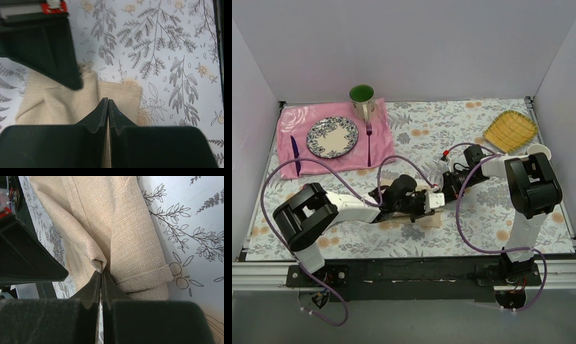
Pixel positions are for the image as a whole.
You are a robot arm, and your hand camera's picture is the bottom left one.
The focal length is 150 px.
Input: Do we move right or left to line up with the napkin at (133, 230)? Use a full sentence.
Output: To center on the napkin at (133, 230), the arm must translate right.
